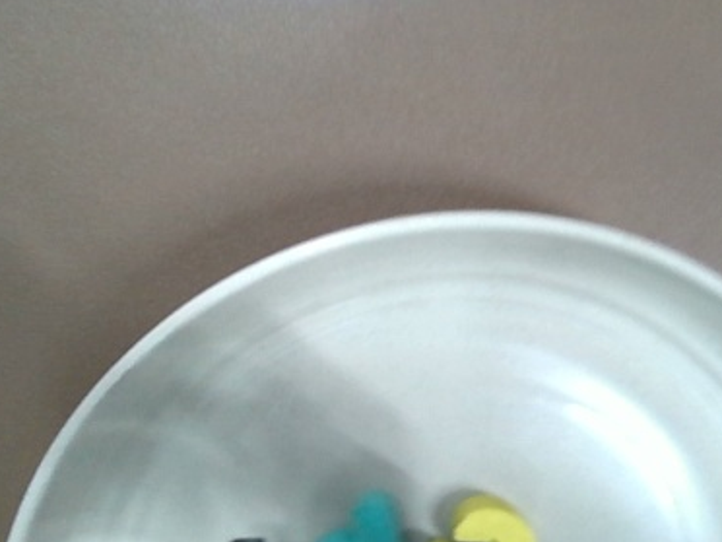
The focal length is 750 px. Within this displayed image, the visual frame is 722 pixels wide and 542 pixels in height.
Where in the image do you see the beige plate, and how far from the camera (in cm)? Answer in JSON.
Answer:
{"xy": [639, 370], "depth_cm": 16.5}

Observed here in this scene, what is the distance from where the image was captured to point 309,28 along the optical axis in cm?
16.3

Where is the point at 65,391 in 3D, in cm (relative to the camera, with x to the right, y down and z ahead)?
(-6.6, 2.7, 17.2)

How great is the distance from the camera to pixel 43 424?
17.3 cm

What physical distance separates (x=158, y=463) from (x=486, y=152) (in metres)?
0.098

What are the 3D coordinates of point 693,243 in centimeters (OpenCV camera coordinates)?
(7.7, -0.6, 17.0)

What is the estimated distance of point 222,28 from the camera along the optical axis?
0.163m

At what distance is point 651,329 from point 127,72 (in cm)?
12.5

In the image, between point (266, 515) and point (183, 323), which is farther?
point (266, 515)

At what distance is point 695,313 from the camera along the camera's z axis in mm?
155

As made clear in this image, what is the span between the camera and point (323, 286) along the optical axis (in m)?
0.153

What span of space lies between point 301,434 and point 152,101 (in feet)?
0.257

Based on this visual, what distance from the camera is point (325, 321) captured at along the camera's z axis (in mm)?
160

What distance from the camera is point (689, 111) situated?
0.166 meters

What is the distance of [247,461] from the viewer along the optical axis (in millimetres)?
167

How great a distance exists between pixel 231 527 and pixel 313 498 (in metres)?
0.019

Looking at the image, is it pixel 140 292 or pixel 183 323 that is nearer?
pixel 183 323
